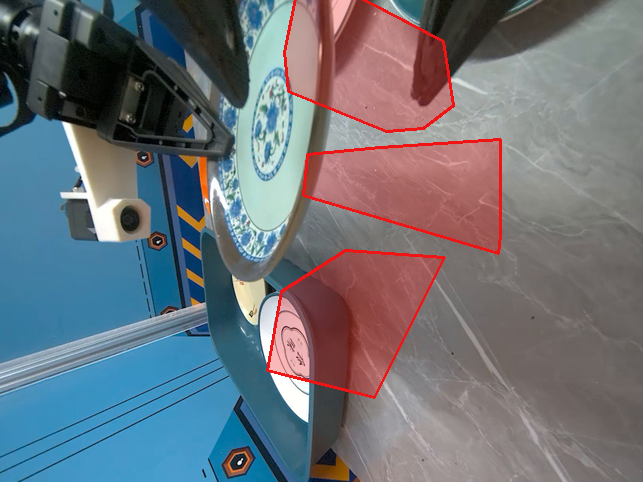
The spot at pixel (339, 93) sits 28.0 centimetres from the camera.
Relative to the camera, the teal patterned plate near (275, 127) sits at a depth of 14.1 centimetres.
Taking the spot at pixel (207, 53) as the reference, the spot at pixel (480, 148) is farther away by 11.1 centimetres.
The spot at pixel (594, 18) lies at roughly 13.5 centimetres from the camera.
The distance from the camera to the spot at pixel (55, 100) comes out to 16.8 centimetres.
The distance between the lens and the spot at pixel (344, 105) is 27.7 centimetres.
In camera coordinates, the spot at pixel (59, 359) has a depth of 60.9 centimetres.
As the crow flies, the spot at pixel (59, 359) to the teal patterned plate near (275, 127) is 78.2 centimetres.
